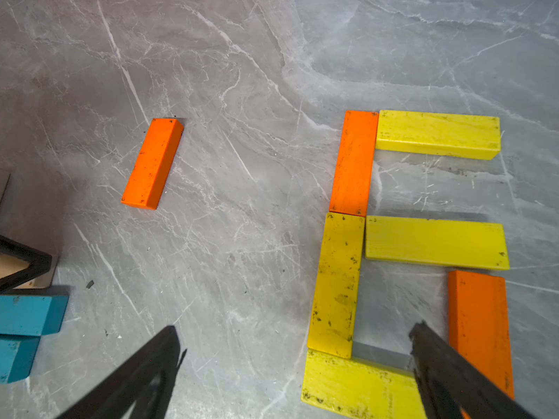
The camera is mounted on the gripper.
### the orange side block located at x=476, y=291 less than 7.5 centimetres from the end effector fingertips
No

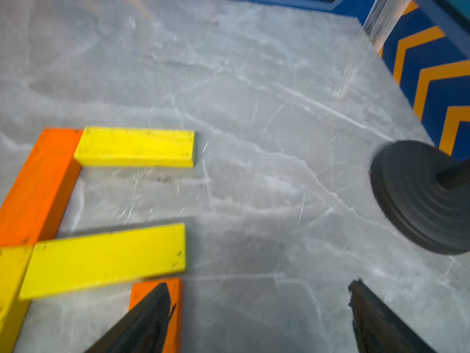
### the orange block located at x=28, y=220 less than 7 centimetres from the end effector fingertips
No

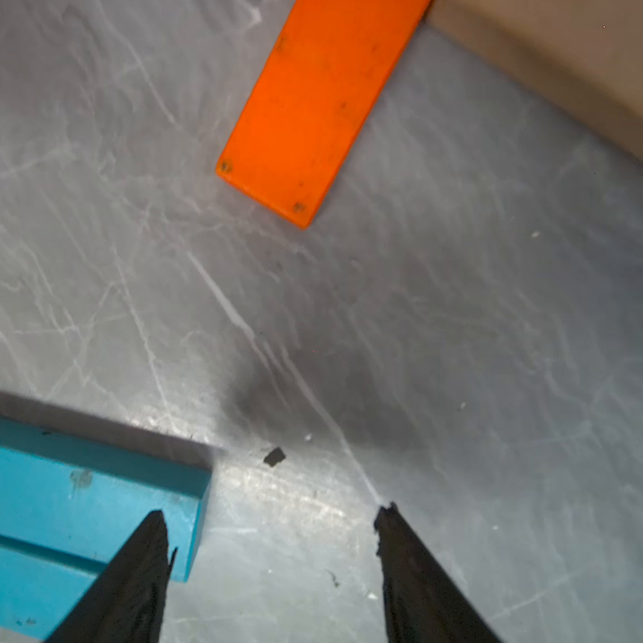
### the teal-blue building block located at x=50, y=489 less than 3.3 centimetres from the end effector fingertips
No

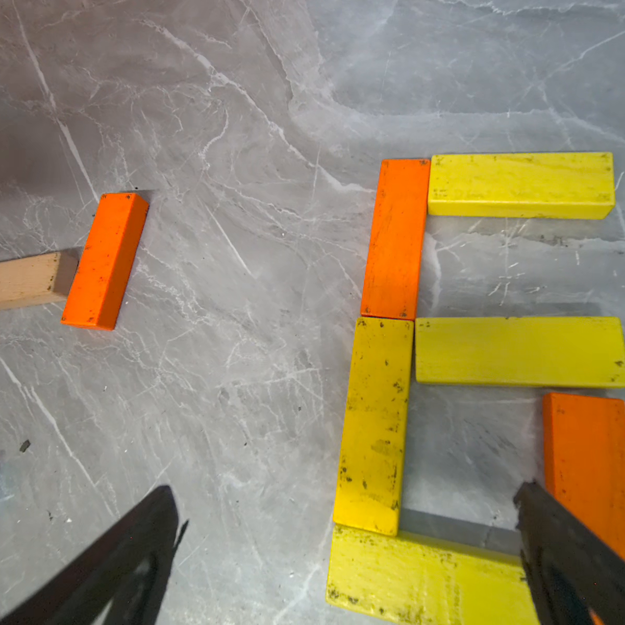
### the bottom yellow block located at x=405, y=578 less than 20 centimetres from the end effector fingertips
Yes

